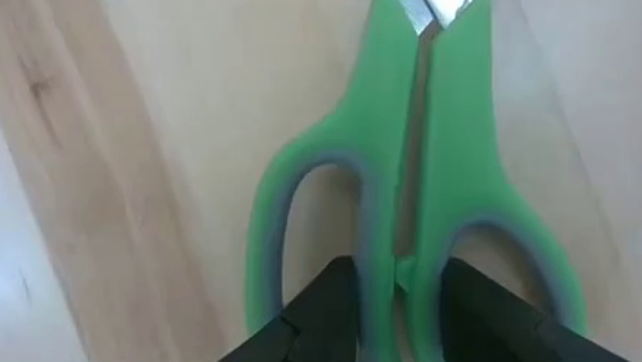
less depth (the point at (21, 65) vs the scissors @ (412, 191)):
scissors @ (412, 191)
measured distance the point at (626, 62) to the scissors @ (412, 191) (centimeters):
5.9
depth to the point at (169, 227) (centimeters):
12.3
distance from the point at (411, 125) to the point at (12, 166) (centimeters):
10.6
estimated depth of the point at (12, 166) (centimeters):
13.1
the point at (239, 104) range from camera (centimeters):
12.1
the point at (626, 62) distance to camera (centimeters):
10.6
